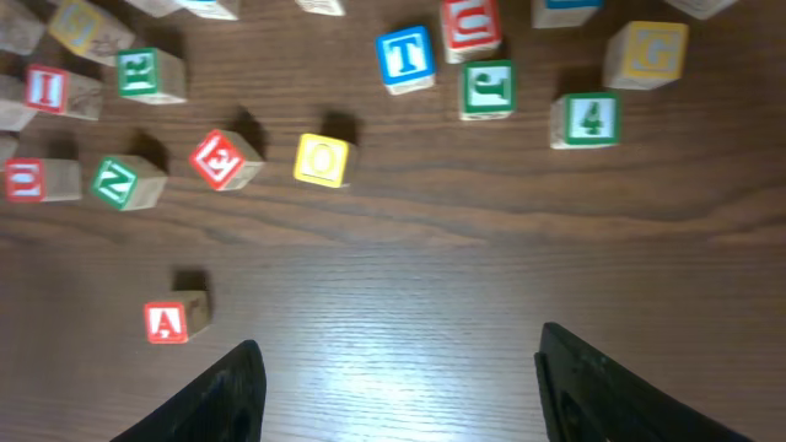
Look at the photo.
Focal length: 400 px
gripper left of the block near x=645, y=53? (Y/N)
Y
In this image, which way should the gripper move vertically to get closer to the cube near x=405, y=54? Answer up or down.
up
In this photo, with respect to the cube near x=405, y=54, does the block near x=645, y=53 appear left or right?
right
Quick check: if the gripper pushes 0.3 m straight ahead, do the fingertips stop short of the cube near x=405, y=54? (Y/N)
N
